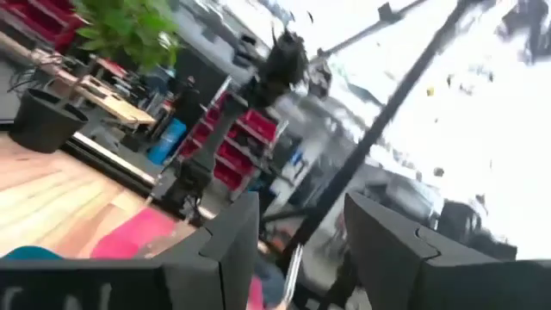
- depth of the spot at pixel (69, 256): 38 centimeters
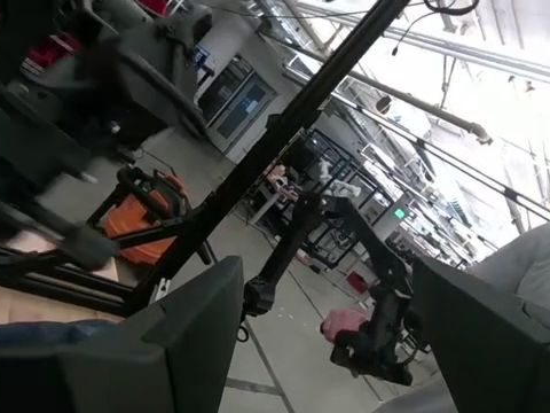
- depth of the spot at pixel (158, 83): 25 centimeters
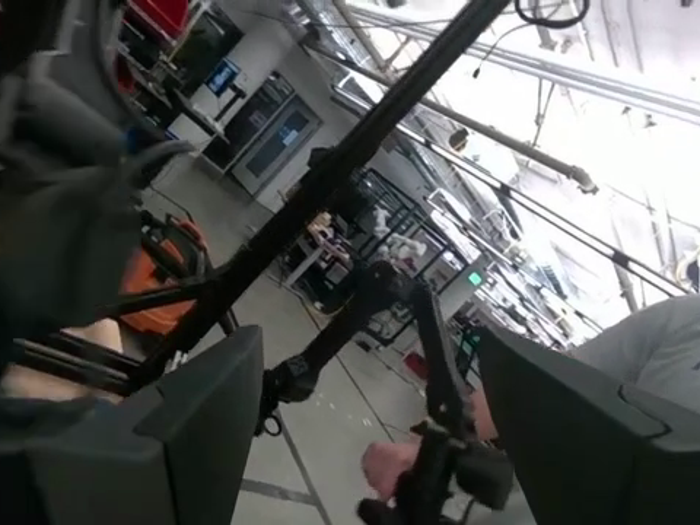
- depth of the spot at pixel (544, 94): 369 centimeters
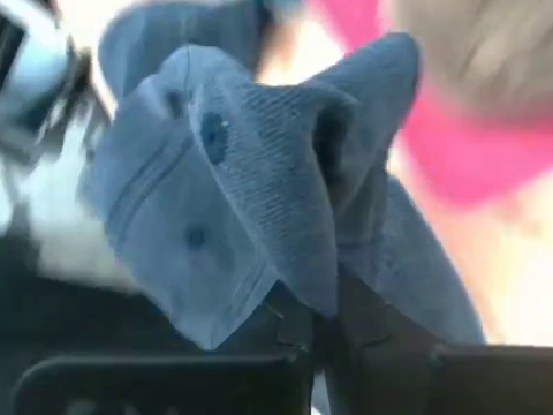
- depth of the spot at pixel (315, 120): 9 centimeters
